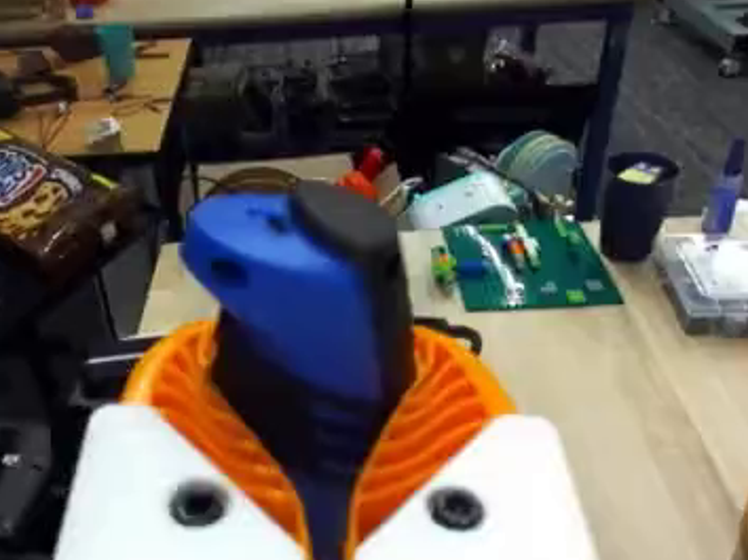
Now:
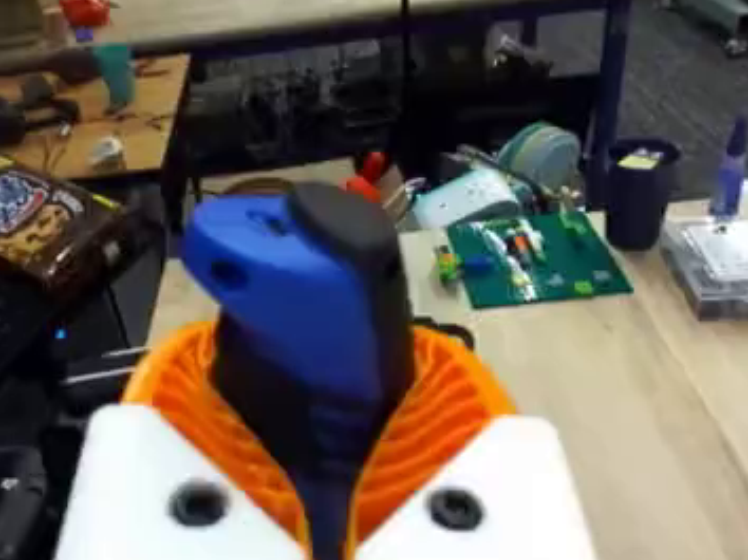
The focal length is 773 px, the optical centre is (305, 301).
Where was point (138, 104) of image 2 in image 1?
[137, 85]
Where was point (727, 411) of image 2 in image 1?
[711, 425]
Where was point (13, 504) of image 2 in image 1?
[13, 480]
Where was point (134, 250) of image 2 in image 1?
[131, 232]
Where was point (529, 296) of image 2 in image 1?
[522, 302]
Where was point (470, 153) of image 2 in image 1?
[468, 155]
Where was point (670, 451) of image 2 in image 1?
[654, 462]
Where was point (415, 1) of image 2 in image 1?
[418, 0]
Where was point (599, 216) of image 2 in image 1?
[594, 227]
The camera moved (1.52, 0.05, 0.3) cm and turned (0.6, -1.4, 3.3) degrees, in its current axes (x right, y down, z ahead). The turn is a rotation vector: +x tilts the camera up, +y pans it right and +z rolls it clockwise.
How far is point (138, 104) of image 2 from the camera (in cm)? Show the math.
Match in image 1: (137, 85)
Lens distortion: small
Without the rotation = (137, 85) rotated by (-0.6, 1.4, -3.3) degrees = (145, 104)
Parallax in x = 145 − 138 = 7 px, too small to triangulate
Estimated depth ≈ 165.3 cm
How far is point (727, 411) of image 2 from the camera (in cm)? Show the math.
Match in image 1: (711, 425)
Lens distortion: small
Without the rotation = (711, 425) rotated by (-0.6, 1.4, -3.3) degrees = (743, 411)
Parallax in x = 743 − 727 = 16 px
Pixels from centre = 743 − 305 = 438 px
Depth = (focal length × move right − pixels from centre × move ahead) / parallax = (773 × 1.52 − 438 × 0.3) / 16 = (1174.96 − 131.4) / 16 = 1043.56 / 16 = 65.2 cm
